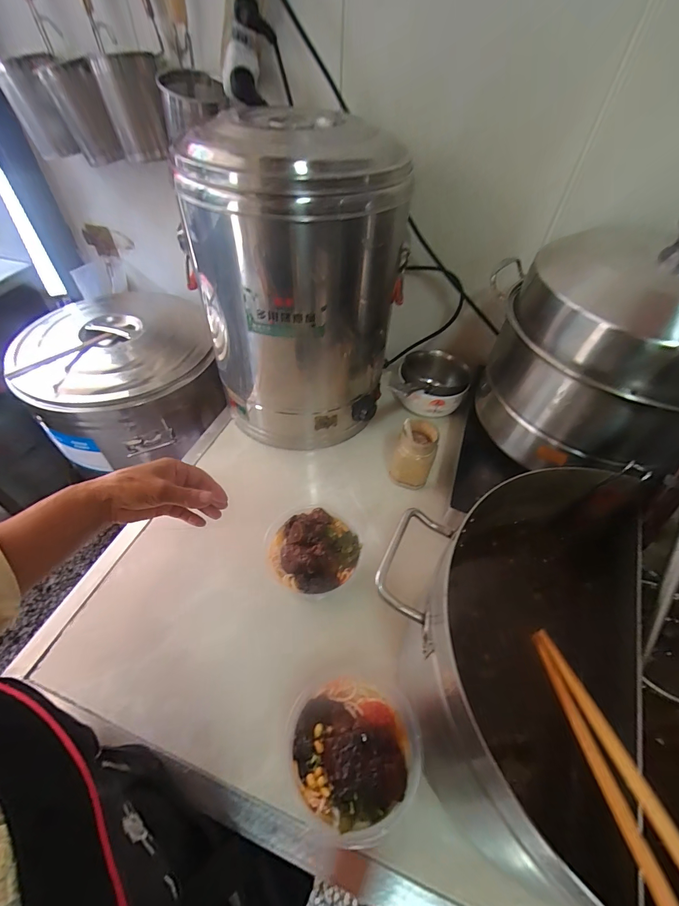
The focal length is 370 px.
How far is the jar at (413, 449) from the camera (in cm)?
63.9
